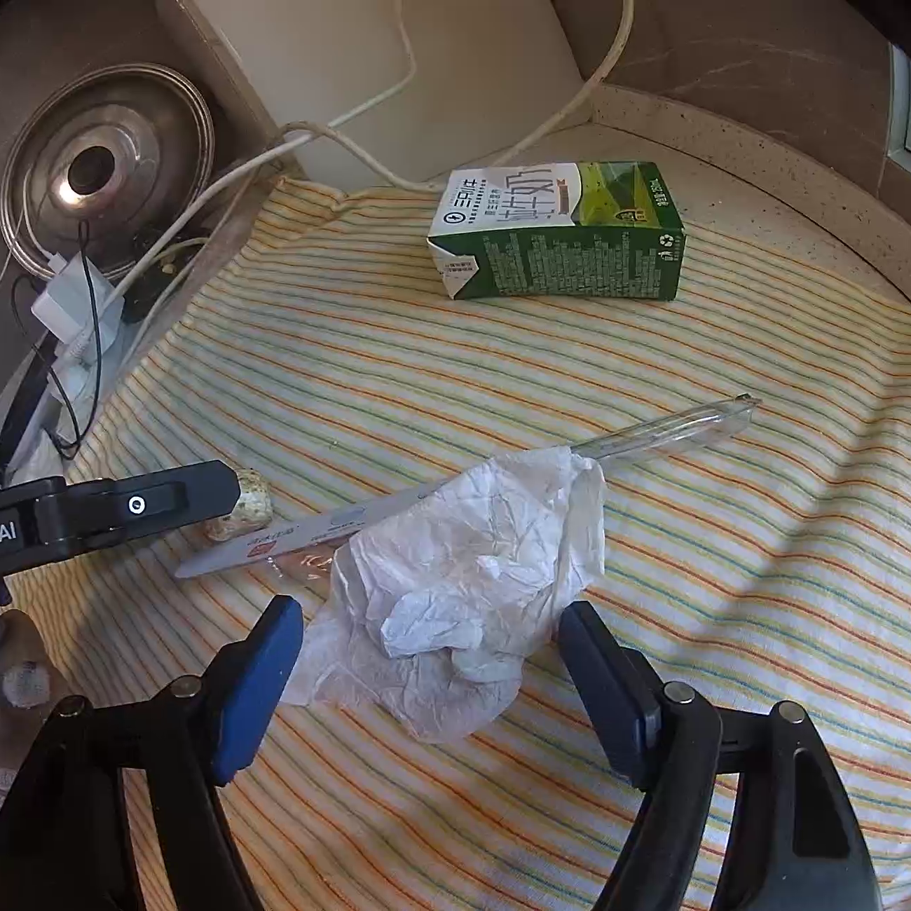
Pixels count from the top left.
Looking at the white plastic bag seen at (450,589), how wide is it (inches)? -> 2.4 in.
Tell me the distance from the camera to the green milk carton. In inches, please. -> 5.3 in.
